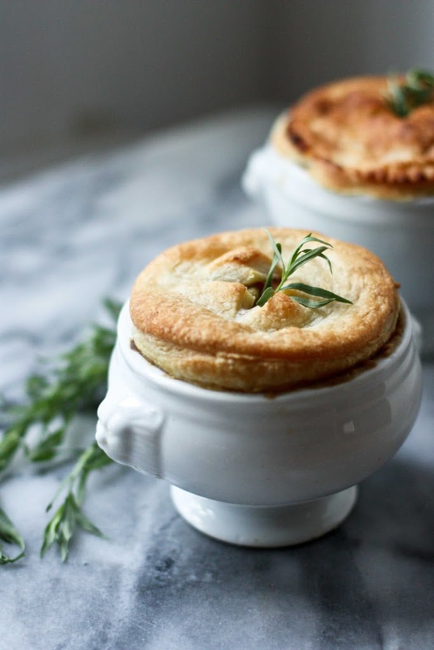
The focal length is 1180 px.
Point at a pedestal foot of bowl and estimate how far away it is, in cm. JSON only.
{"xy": [264, 518], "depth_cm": 48.1}
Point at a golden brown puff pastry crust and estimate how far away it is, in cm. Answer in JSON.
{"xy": [249, 335], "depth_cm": 43.8}
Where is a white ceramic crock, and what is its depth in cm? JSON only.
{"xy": [258, 442], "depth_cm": 43.3}
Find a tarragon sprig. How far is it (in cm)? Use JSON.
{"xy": [73, 503], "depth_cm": 50.0}
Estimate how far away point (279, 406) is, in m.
0.43
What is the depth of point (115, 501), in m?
0.51
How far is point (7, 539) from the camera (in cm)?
49.0
